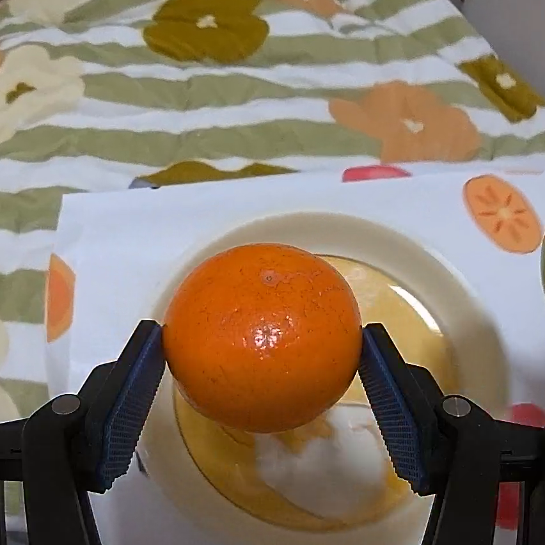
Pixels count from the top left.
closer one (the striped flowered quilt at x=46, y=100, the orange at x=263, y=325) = The orange.
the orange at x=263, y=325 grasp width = 6 cm.
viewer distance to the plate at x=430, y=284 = 22 cm.
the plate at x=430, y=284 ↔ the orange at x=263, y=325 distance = 16 cm.
